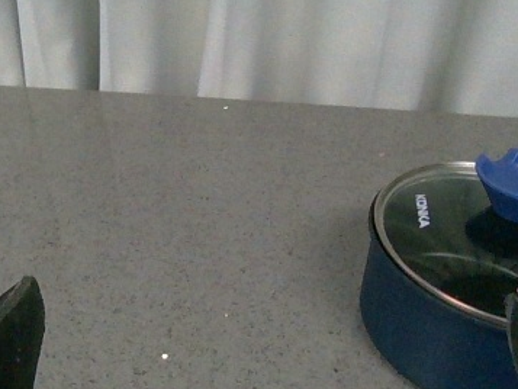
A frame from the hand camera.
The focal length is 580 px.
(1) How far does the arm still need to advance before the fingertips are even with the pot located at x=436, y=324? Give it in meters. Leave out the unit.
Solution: 0.171
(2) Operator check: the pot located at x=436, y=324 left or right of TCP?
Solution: right
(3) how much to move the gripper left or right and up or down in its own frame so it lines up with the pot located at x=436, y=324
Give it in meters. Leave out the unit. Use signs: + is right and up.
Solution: [0.119, -0.171]
